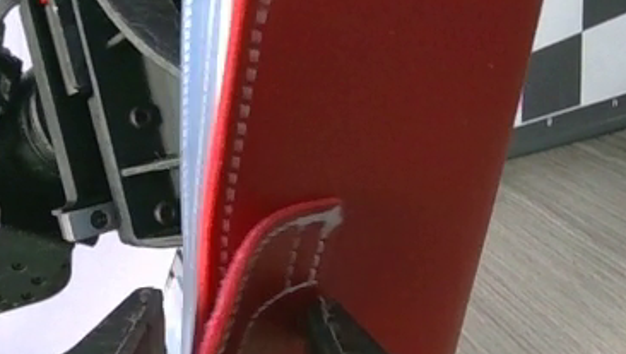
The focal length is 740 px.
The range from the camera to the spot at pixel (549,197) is 15 inches.
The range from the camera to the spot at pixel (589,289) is 13 inches.
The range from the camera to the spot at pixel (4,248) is 12 inches.
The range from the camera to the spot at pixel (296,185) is 5 inches.
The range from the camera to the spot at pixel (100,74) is 8 inches.
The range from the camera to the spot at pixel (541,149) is 14 inches.
